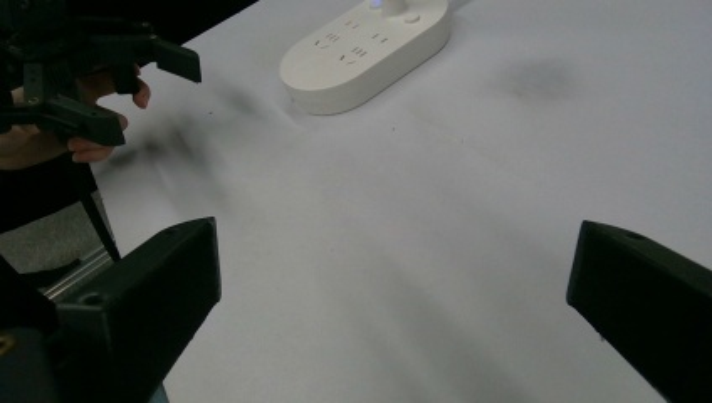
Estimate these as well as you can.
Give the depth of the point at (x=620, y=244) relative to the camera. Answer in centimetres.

7.6 centimetres

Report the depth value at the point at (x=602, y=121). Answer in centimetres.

25.1 centimetres

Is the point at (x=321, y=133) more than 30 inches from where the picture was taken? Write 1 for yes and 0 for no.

0

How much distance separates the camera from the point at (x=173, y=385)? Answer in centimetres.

22.3 centimetres

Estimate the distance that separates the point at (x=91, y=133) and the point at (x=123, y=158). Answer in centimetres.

16.4 centimetres

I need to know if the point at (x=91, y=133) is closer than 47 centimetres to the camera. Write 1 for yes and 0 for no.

1

